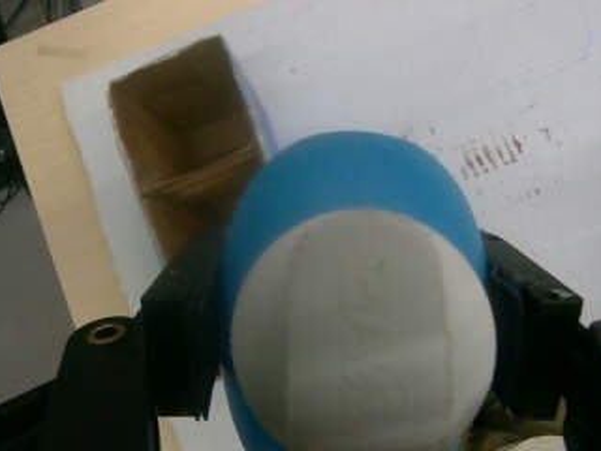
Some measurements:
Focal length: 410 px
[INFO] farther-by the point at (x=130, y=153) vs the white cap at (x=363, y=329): 0.262 metres
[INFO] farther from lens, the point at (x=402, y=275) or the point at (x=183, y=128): the point at (x=183, y=128)
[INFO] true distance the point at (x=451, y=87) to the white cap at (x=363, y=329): 0.461 metres
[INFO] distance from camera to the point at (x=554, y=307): 0.073 metres
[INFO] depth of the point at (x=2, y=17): 1.227 metres
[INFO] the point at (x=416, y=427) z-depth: 0.059 metres
